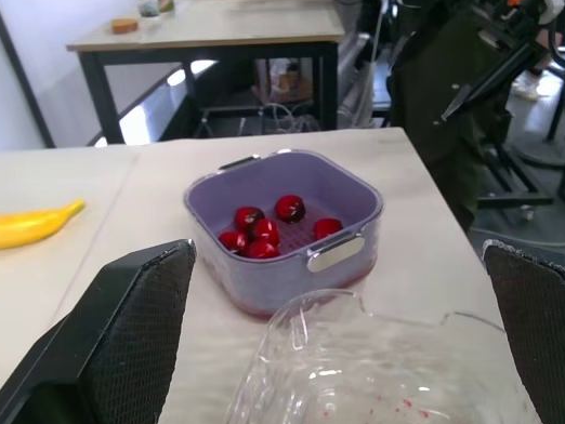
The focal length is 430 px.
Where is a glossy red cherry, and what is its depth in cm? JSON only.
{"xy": [291, 210], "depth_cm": 44.0}
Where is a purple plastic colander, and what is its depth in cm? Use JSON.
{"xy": [260, 286], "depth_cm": 32.2}
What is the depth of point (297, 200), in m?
0.448
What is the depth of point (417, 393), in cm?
30.0
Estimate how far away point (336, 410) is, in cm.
29.0
